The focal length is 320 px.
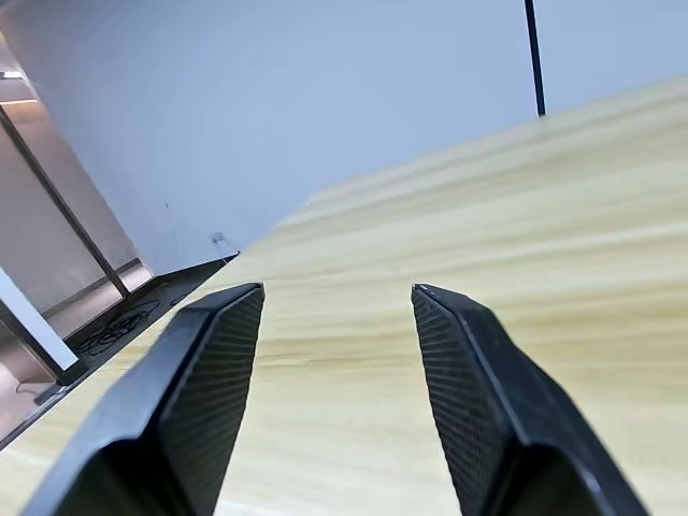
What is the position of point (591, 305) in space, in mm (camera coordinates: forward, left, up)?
(195, -146, -18)

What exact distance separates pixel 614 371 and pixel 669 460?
0.153ft

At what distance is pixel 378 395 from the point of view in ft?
0.629

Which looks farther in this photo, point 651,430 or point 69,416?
point 69,416

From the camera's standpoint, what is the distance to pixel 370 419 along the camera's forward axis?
0.178m

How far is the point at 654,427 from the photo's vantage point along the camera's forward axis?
0.126 m

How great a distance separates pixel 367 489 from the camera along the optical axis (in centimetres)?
14.5

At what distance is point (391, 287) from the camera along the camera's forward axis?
11.72 inches

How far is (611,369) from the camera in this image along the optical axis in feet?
0.509

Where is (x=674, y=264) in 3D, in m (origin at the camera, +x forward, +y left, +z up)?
(0.198, -0.200, 0.007)

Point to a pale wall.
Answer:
(323,98)

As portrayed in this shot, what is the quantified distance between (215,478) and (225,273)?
21.50 inches

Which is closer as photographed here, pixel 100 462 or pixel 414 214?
pixel 100 462

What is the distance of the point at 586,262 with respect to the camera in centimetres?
23.0

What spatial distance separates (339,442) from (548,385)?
14.0cm

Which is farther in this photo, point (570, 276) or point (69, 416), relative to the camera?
point (69, 416)

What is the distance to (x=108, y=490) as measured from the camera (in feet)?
0.159

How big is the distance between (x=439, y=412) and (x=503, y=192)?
0.396 metres
